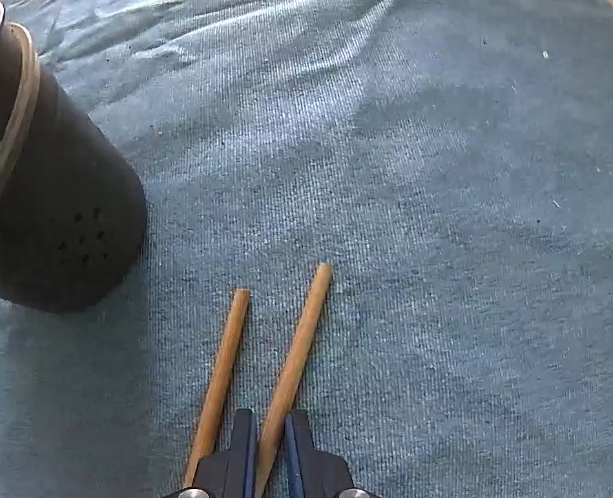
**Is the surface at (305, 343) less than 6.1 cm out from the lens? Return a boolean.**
false

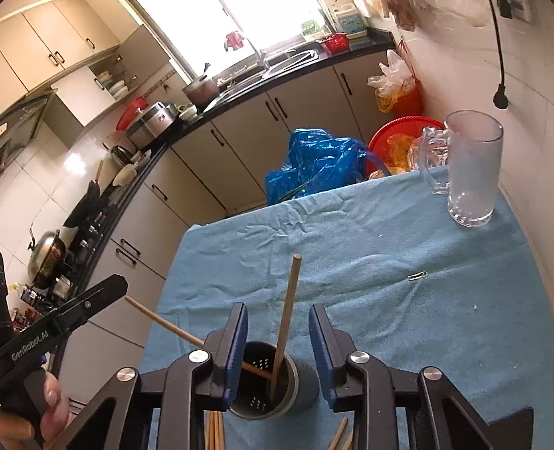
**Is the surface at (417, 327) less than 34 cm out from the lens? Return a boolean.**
true

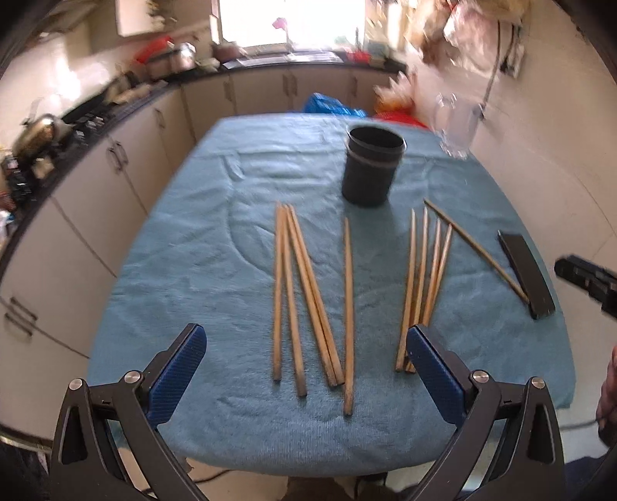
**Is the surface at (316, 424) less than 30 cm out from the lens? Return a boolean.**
true

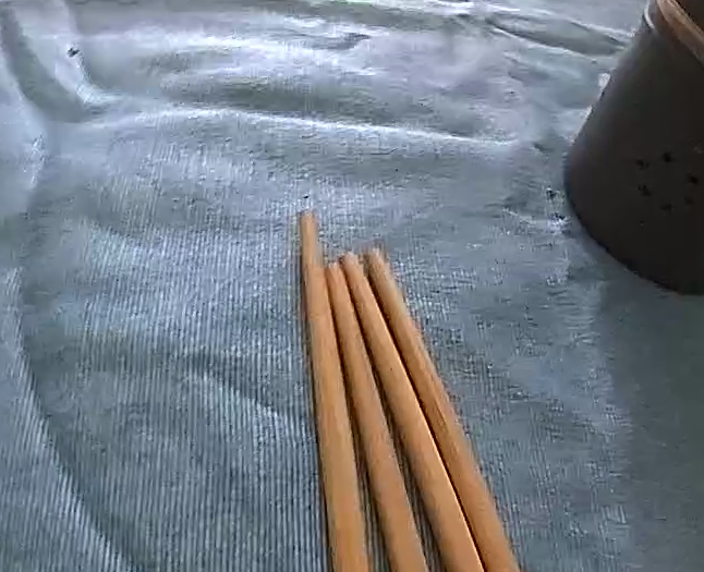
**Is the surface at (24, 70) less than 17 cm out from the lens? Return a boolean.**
false

